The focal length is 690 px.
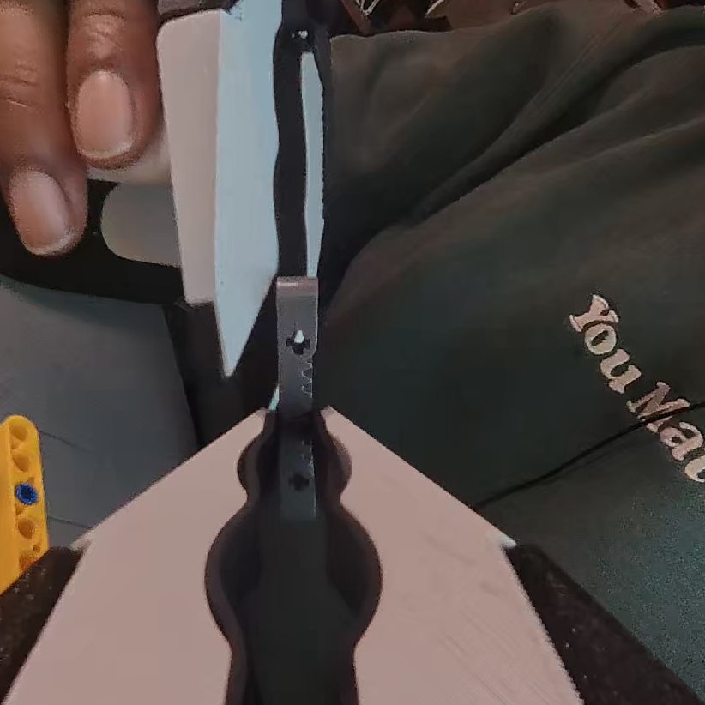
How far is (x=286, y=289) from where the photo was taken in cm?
13.8

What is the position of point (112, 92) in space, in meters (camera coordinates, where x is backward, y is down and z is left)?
(-0.138, -0.046, 0.046)

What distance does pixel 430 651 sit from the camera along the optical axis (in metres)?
0.076

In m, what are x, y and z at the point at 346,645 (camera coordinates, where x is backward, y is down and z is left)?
(-0.238, 0.109, 0.003)

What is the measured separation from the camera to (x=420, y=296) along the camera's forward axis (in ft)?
1.001

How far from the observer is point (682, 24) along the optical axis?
354 mm

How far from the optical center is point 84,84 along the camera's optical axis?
139 millimetres

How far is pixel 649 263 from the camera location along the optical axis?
282 millimetres

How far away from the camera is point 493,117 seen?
14.17 inches

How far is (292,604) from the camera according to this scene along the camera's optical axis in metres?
0.253

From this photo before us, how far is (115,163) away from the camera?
0.464 ft
